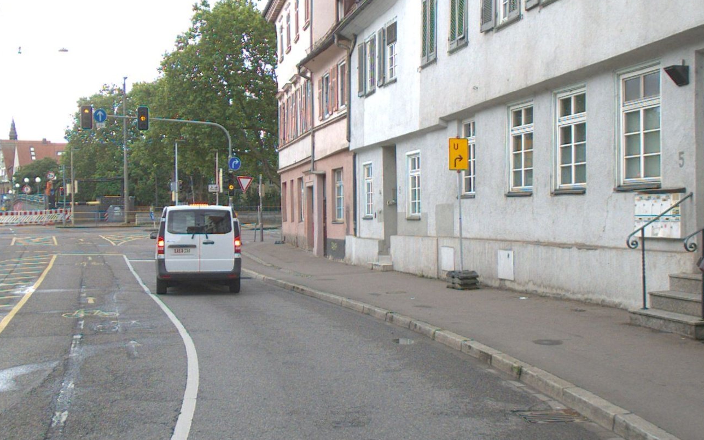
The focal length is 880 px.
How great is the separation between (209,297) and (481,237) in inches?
230

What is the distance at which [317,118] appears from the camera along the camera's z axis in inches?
1322

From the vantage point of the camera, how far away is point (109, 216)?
6994 cm

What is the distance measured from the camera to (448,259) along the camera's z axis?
20405 millimetres

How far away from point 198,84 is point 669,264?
5549cm

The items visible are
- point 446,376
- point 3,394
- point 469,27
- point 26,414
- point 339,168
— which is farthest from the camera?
point 339,168

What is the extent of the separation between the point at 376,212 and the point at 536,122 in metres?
11.0

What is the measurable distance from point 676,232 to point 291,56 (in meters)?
29.6

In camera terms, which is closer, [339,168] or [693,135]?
[693,135]

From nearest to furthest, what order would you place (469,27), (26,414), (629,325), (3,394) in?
(26,414) → (3,394) → (629,325) → (469,27)

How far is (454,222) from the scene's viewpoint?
66.6ft

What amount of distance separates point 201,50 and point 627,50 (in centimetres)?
5477

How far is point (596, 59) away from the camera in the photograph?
540 inches

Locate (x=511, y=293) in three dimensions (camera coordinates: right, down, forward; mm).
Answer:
(2982, 1305, 16649)

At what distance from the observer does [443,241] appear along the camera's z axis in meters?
20.6

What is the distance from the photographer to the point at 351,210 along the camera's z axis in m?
29.5

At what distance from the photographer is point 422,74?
2194 cm

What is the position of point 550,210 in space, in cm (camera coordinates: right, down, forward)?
(351, -16, 1579)

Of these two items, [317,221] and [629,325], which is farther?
[317,221]

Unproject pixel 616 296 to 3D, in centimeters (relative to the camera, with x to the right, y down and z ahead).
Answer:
(400, 111, 1353)

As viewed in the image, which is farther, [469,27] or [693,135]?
[469,27]

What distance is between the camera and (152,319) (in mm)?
14143

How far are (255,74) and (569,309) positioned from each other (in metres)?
60.6
